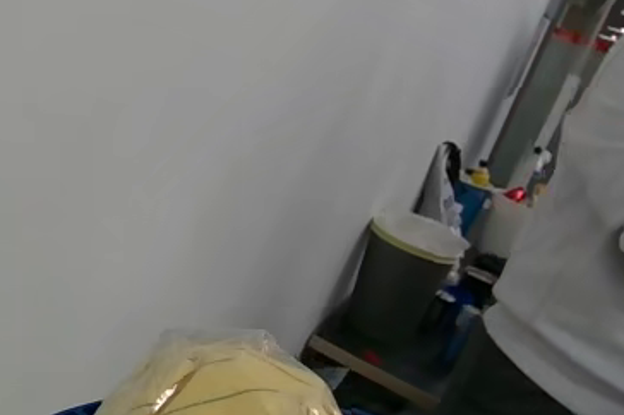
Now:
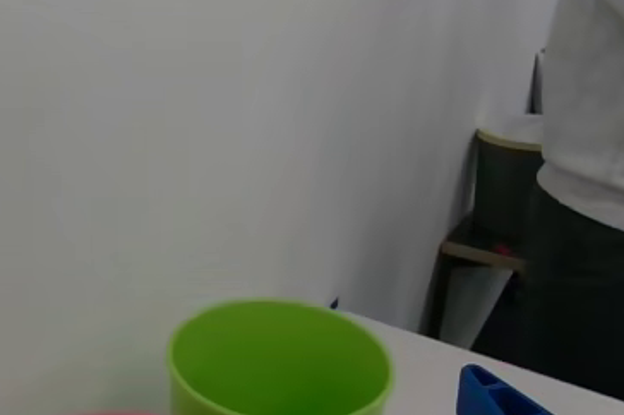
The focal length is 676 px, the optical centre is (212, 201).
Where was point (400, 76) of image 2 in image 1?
[314, 165]
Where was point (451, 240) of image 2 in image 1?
[320, 335]
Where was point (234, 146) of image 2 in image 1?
[82, 259]
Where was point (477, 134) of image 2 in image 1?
[370, 225]
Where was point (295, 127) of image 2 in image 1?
[178, 228]
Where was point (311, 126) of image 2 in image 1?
[198, 225]
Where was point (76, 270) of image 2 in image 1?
out of view
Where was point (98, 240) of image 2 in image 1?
out of view
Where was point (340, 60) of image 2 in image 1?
[253, 146]
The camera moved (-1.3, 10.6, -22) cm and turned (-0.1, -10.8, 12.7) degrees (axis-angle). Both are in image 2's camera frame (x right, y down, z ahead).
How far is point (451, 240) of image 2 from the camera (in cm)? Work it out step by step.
Same point in image 1: (320, 335)
Lens distortion: small
Corrected for the turn = (320, 335) rotated by (0.1, 10.8, -12.7) degrees = (484, 298)
Shift in y = 298 - 240 = 58 px
Pixels from centre = 298 - 201 = 97 px
Depth = (focal length * move down - pixels from centre * move ahead) / shift = (676 * 10.6 - 97 * (-22)) / 58 = (7165.6 - (-2134)) / 58 = 9299.6 / 58 = 160.3 cm
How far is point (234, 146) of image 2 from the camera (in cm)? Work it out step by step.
Same point in image 1: (82, 259)
Lens distortion: small
Corrected for the turn = (82, 259) rotated by (0.1, 10.8, -12.7) degrees = (225, 270)
Shift in y = 270 - 146 = 124 px
Pixels from centre = 270 - 201 = 69 px
Depth = (focal length * move down - pixels from centre * move ahead) / shift = (676 * 10.6 - 69 * (-22)) / 124 = (7165.6 - (-1518)) / 124 = 8683.6 / 124 = 70.0 cm
